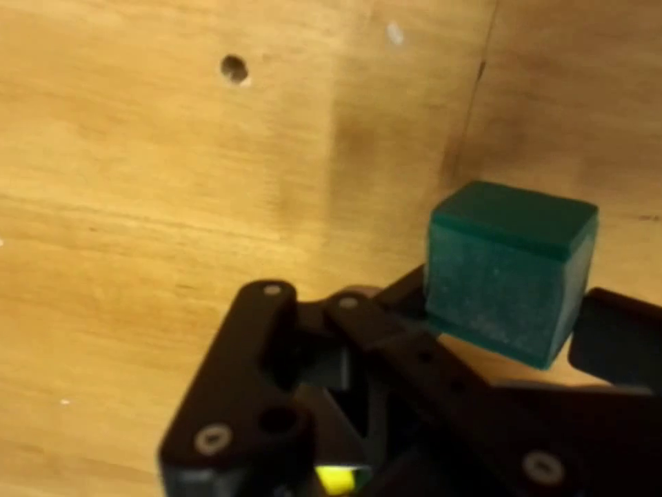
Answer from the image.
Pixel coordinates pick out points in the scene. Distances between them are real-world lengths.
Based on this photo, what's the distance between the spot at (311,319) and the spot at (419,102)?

8.2 centimeters.

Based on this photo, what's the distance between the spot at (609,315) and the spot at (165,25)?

15.6 centimeters.

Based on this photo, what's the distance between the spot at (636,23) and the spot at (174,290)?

19.4 centimeters.

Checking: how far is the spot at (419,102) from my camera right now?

16.3 centimeters.

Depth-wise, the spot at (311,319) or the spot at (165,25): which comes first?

The spot at (311,319).

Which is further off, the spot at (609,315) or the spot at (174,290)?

The spot at (174,290).

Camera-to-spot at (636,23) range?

14.1 centimeters.

